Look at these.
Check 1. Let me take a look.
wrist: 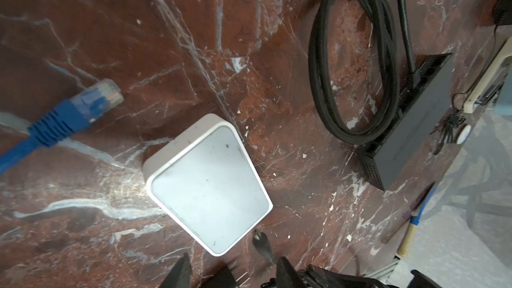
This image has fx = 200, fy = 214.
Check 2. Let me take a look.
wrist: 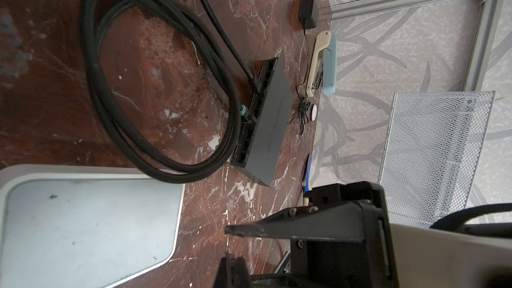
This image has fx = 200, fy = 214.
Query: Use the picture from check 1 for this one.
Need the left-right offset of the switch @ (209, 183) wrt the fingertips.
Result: left by 1.6 cm
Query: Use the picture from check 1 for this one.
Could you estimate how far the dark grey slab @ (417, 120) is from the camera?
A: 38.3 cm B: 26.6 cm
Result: B: 26.6 cm
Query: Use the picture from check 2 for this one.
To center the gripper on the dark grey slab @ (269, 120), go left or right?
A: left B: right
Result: B: right
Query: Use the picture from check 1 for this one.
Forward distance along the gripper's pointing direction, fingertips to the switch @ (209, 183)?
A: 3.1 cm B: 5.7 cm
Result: B: 5.7 cm
